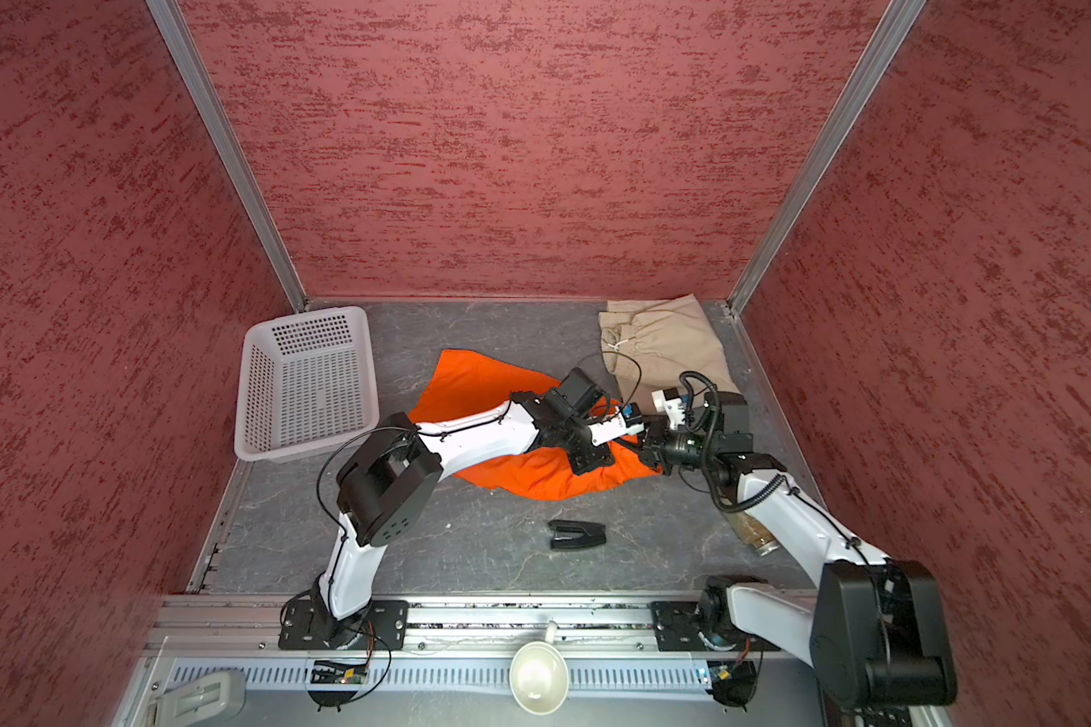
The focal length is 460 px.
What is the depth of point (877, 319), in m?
0.82
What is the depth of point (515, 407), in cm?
64.2
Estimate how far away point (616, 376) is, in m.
1.06
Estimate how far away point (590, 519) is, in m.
0.87
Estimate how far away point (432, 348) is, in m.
1.14
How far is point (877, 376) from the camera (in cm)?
81.1
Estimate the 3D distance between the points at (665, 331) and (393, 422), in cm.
78.3
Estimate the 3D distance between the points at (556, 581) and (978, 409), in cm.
67.8
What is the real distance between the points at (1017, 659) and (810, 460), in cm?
43.6
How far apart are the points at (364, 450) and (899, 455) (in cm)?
86.7
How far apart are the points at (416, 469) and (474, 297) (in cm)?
82.8
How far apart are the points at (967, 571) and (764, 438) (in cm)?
37.1
